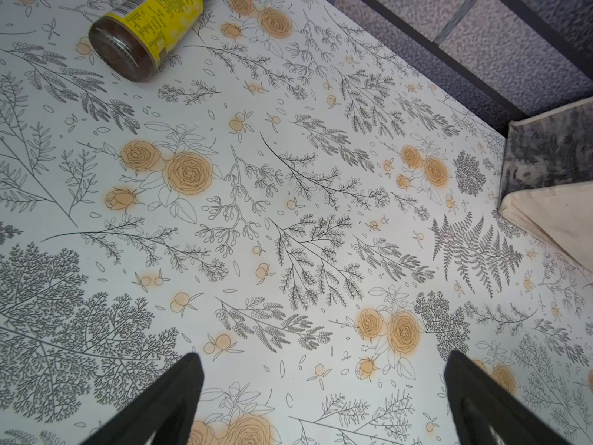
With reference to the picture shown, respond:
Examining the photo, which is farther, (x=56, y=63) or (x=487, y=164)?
(x=487, y=164)

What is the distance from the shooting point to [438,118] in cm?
33.5

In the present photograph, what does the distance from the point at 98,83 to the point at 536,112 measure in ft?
1.77

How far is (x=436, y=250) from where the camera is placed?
28.8cm

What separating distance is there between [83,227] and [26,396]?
4.24 inches

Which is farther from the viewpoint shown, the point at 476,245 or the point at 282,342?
the point at 476,245

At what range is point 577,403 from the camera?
29.3 cm

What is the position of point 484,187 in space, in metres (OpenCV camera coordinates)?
(0.268, -0.046, 0.331)

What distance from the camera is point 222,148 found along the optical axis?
249mm

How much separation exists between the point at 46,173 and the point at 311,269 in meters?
0.22

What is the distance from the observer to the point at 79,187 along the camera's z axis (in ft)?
0.70

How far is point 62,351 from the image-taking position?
0.19 metres

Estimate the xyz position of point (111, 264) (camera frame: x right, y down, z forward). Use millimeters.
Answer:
(-142, 31, 208)

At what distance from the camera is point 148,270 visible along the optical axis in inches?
8.40

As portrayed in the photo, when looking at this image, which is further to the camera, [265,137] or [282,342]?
[265,137]

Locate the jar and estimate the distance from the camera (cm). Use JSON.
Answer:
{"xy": [145, 33], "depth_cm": 21.4}

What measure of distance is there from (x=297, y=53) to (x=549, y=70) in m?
0.32

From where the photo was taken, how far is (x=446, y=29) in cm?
30.6
